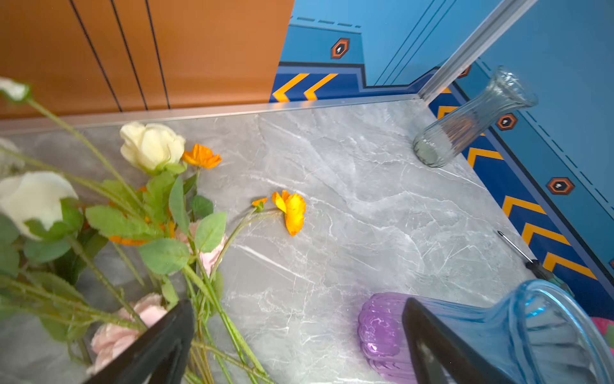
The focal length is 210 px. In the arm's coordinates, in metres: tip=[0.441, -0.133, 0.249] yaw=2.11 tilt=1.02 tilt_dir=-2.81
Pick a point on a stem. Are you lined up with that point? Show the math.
Stem: at (118, 248)
Where the gripper would land, going straight down: (240, 319)
Error right in the image ≈ -0.156 m
Error up in the image ≈ 0.070 m
Image right, in the arm's axes = (cos(yaw), sin(yaw)) = (cos(2.11), sin(2.11)) = (-0.513, 0.858)
Image up, in the arm's axes = (-sin(yaw), cos(yaw)) = (-0.858, -0.513)
Move = error right × image right + error up × image up = -0.156 × (-0.513, 0.858) + 0.070 × (-0.858, -0.513) = (0.020, -0.170) m
Goal = tip + move = (0.441, -0.133) + (0.020, -0.170) = (0.461, -0.303) m
Length of the move = √(0.020² + (-0.170)²) = 0.171 m
Lined up (within 0.02 m)? 0.171 ≥ 0.02, so no
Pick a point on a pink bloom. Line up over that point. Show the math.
Pink bloom: at (114, 338)
Where the gripper would land, going straight down: (240, 319)
Error right in the image ≈ -0.121 m
Error up in the image ≈ -0.015 m
Image right, in the arm's axes = (cos(yaw), sin(yaw)) = (cos(2.11), sin(2.11)) = (-0.513, 0.858)
Image up, in the arm's axes = (-sin(yaw), cos(yaw)) = (-0.858, -0.513)
Move = error right × image right + error up × image up = -0.121 × (-0.513, 0.858) + (-0.015) × (-0.858, -0.513) = (0.075, -0.096) m
Goal = tip + move = (0.441, -0.133) + (0.075, -0.096) = (0.516, -0.229) m
Length of the move = √(0.075² + (-0.096)²) = 0.122 m
Lined up before the move (within 0.02 m)? 0.122 ≥ 0.02, so no
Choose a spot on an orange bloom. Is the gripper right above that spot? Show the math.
Orange bloom: at (291, 203)
Where the gripper would land, going straight down: (240, 319)
Error right in the image ≈ 0.057 m
Error up in the image ≈ 0.152 m
Image right, in the arm's axes = (cos(yaw), sin(yaw)) = (cos(2.11), sin(2.11)) = (-0.513, 0.858)
Image up, in the arm's axes = (-sin(yaw), cos(yaw)) = (-0.858, -0.513)
Move = error right × image right + error up × image up = 0.057 × (-0.513, 0.858) + 0.152 × (-0.858, -0.513) = (-0.160, -0.029) m
Goal = tip + move = (0.441, -0.133) + (-0.160, -0.029) = (0.281, -0.162) m
Length of the move = √((-0.160)² + (-0.029)²) = 0.163 m
Lined up (within 0.02 m)? 0.163 ≥ 0.02, so no
